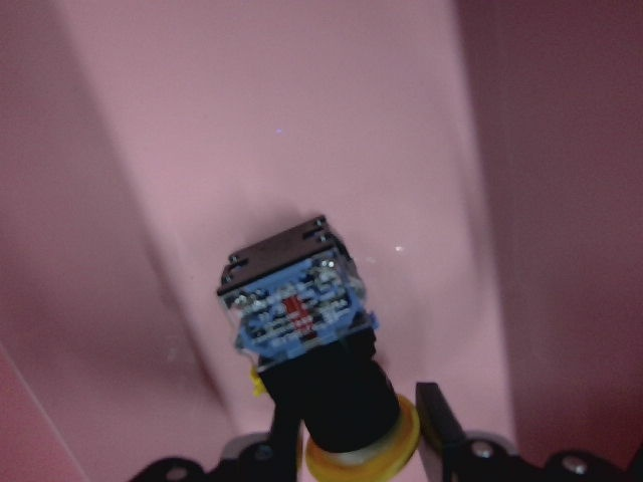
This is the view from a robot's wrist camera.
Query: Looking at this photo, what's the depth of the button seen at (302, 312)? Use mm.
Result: 122 millimeters
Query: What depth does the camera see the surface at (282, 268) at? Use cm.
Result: 12.0 centimeters
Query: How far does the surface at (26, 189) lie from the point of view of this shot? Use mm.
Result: 129 millimeters
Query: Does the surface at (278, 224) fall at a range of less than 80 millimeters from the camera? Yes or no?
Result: No
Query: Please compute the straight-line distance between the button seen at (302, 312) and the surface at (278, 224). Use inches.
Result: 1.3 inches
